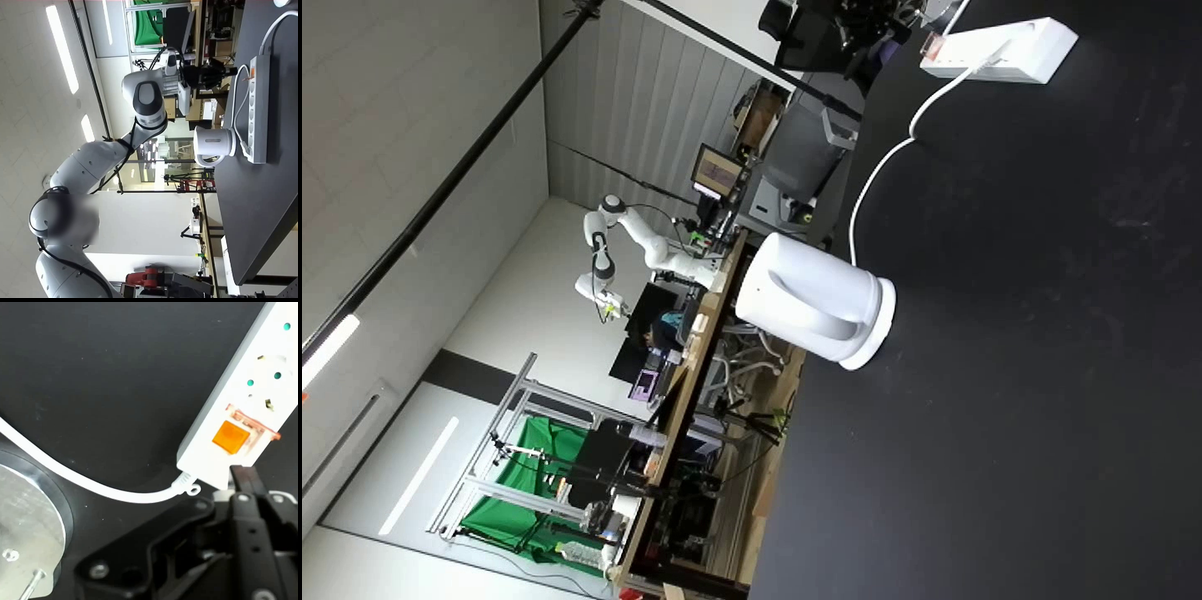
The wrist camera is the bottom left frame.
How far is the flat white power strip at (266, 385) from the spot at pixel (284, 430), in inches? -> 2
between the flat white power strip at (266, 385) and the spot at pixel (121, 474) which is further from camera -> spot at pixel (121, 474)
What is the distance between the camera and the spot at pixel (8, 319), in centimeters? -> 24
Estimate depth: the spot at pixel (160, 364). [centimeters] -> 23
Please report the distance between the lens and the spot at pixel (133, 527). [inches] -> 12
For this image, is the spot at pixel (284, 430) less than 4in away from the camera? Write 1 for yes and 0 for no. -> 0
